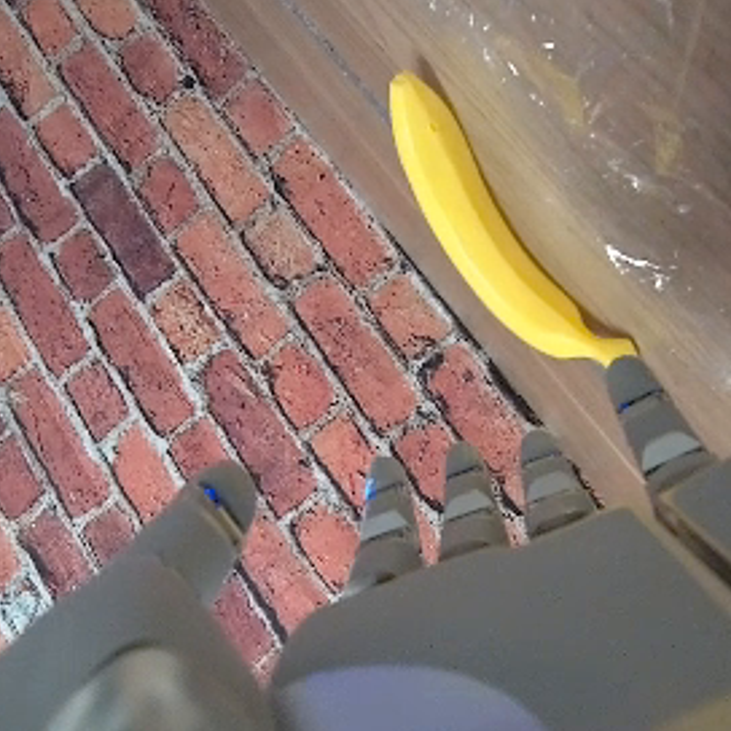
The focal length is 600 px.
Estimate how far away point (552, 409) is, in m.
0.544
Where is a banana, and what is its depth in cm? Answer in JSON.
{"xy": [503, 272], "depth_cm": 32.9}
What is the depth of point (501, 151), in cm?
28.3
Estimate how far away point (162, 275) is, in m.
0.713
